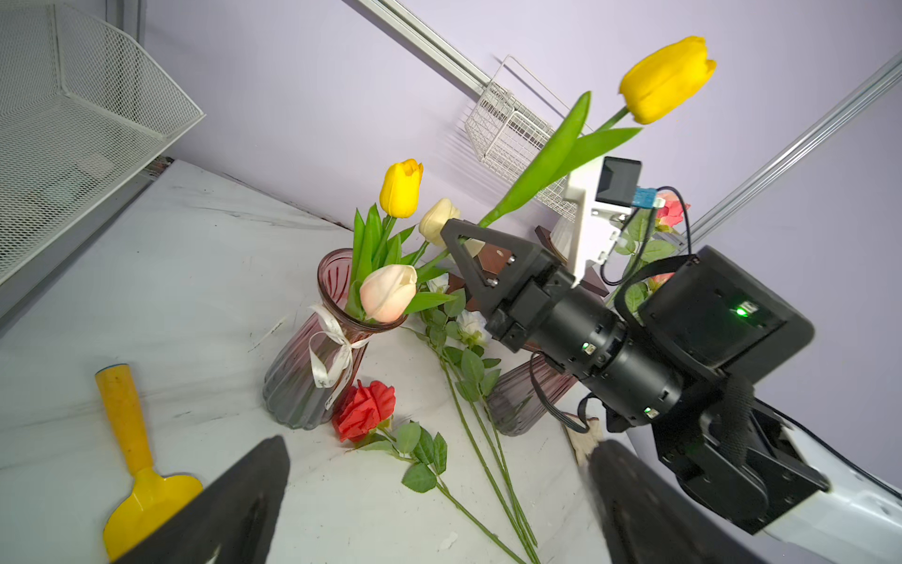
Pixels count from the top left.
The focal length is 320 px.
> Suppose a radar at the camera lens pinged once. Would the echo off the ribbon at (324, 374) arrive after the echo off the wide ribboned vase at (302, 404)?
no
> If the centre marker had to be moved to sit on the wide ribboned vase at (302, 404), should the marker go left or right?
left
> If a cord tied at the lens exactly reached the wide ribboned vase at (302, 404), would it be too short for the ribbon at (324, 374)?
no
